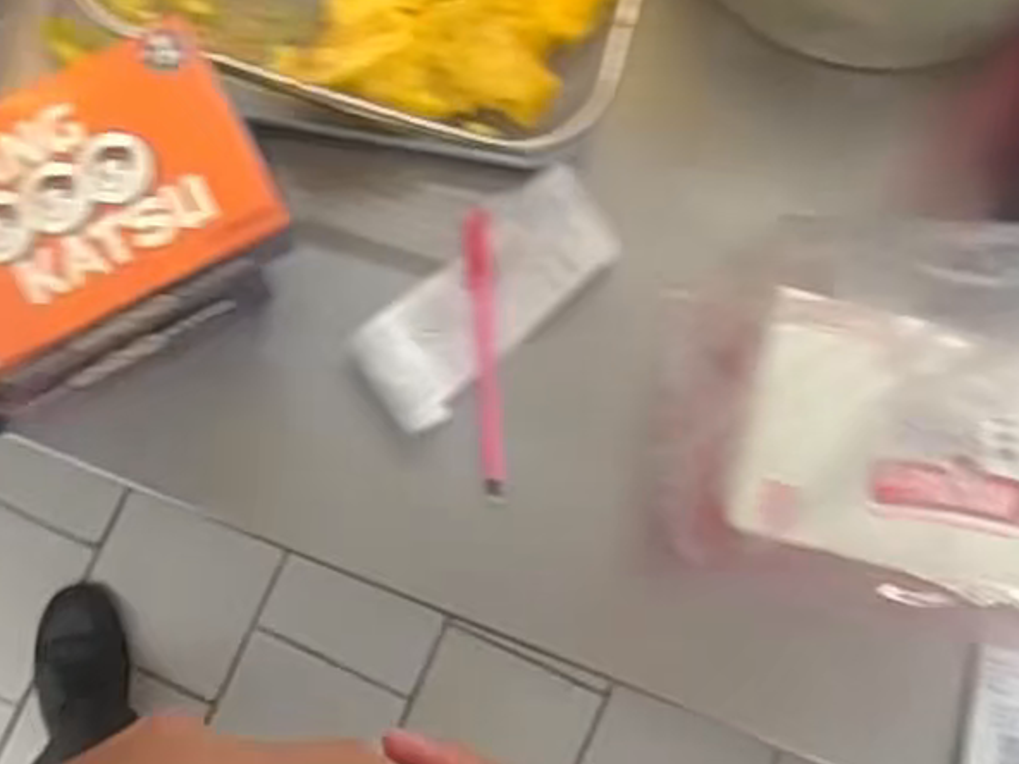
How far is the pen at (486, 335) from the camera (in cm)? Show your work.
Edge pixels: (474, 209), (491, 496)
Physical size parallel to the image plane ≈ 15.1 cm
Apparent size = √((491 - 474)² + (496 - 209)²) = 288 px
Focal length ≈ 1270 px
Distance = focal length · physical size / apparent size = 1270 · 15.1 / 288 = 66.6 cm
